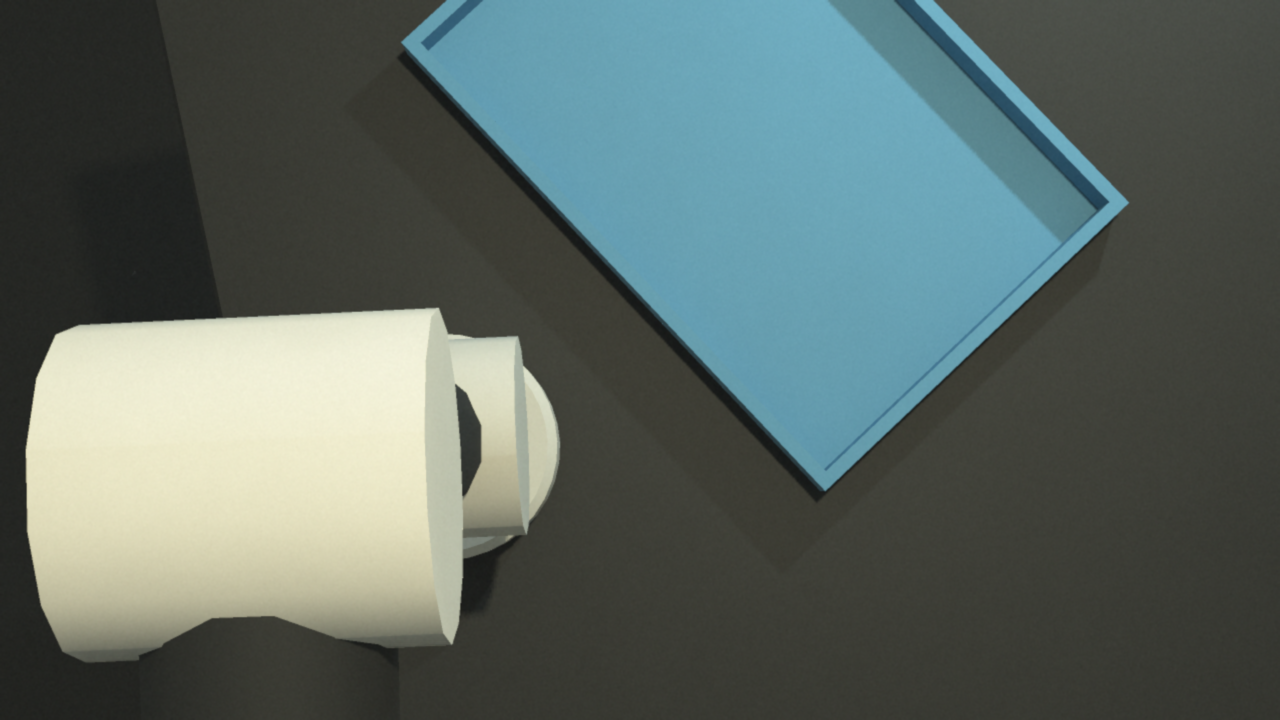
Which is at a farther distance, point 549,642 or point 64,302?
point 64,302

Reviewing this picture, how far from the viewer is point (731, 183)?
0.826m

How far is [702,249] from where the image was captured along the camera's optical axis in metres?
0.823

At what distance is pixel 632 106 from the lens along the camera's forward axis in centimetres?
82.8

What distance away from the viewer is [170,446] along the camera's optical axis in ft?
1.210

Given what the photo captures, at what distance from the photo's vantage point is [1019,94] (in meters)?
0.809

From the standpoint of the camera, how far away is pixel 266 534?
36.9 cm

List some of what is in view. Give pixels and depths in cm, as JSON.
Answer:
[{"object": "tray", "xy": [783, 186], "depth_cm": 82.6}]

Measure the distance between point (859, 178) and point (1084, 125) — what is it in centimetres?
10.8

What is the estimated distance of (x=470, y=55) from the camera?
0.830 meters

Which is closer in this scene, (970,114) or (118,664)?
(970,114)

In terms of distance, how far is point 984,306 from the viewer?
0.822 metres

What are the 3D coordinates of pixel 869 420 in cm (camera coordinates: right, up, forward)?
(10.5, -2.8, 81.8)

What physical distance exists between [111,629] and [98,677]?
4.604 feet

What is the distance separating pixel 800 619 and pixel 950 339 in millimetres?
145

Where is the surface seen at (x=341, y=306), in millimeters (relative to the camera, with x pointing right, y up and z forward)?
(-137, 25, 825)

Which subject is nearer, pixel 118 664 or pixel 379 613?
pixel 379 613

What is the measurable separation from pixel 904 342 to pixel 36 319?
3.764ft
